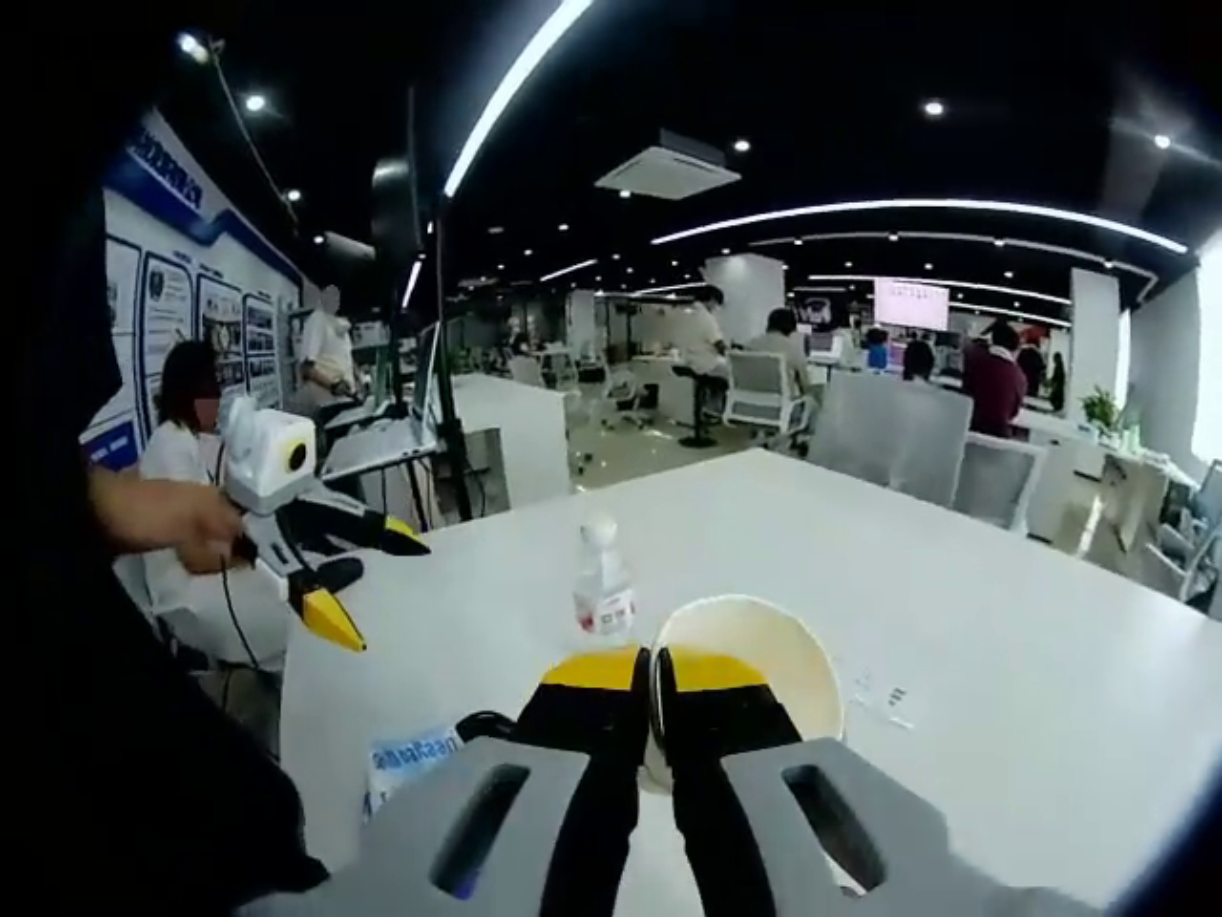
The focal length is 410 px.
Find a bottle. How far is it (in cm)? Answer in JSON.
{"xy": [604, 591], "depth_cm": 36.3}
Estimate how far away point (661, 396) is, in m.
4.695
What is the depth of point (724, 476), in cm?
97.9
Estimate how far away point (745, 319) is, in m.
4.969
